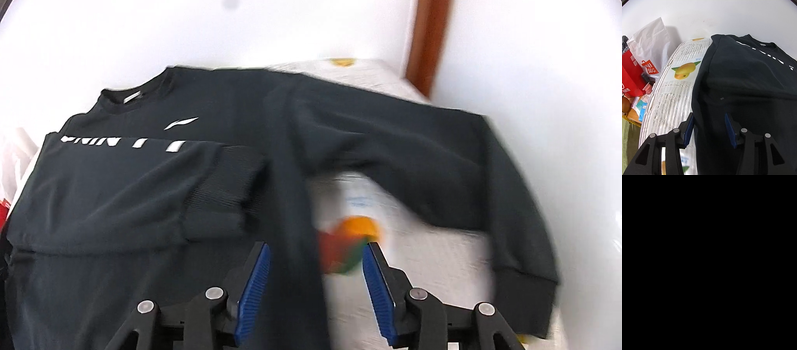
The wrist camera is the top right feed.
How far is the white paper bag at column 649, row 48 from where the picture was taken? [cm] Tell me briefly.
About 26.1 centimeters.

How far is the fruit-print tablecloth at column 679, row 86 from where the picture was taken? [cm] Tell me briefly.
About 17.7 centimeters.

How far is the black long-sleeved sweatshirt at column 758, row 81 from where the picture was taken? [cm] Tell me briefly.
About 16.9 centimeters.

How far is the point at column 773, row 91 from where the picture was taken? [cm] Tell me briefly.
About 15.6 centimeters.

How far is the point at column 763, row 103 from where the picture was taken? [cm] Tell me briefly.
About 14.3 centimeters.

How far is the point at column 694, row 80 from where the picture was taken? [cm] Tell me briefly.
About 18.6 centimeters.

